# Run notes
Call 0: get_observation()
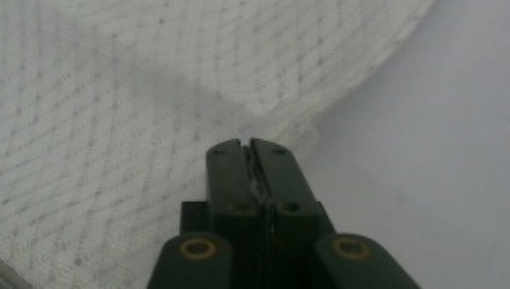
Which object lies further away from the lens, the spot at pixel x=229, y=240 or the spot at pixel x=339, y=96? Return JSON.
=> {"answer": "spot at pixel x=339, y=96"}
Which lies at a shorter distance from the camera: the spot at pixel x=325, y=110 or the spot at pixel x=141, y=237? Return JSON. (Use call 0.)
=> {"answer": "spot at pixel x=141, y=237"}
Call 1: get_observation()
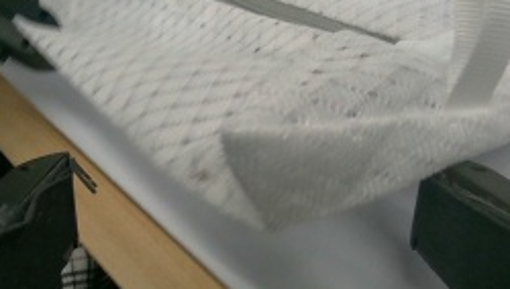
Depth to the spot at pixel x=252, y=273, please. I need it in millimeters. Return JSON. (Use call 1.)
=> {"answer_mm": 151}
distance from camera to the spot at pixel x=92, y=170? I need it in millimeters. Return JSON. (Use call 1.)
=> {"answer_mm": 186}
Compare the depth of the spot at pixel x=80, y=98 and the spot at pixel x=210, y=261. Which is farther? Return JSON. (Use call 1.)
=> {"answer": "spot at pixel x=80, y=98"}
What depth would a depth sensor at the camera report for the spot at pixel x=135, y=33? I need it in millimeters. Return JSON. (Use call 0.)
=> {"answer_mm": 161}
